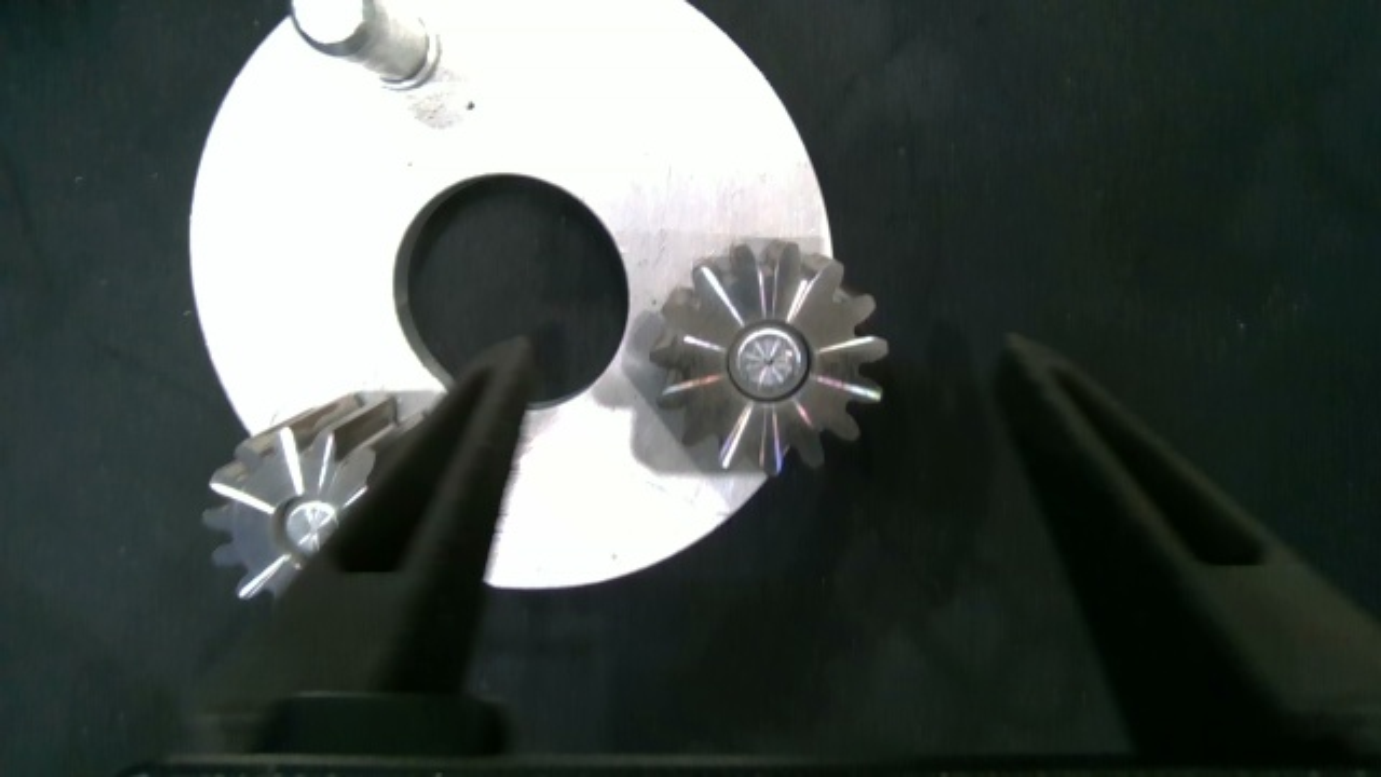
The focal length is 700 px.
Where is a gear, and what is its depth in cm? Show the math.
Position in the image: (760, 348)
Opposite edges: (769, 242), (769, 473)
Apparent size = 473 - 242 = 231 px
Physical size ≈ 4.2 cm
Distance from the camera = focal length × physical size / apparent size = 700 × 4.2 / 231 = 12.7 cm
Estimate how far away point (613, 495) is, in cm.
16.1
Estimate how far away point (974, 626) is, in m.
0.175
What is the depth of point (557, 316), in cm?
15.7
